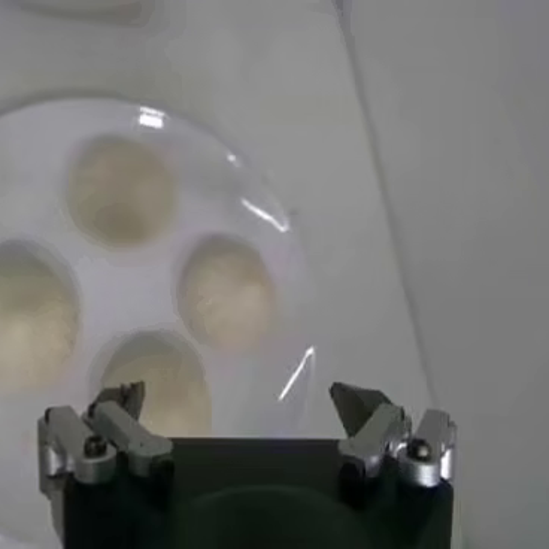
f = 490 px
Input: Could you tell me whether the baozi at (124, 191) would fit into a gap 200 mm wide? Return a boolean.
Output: True
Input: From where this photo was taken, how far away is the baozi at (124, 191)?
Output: That's 14.5 in.
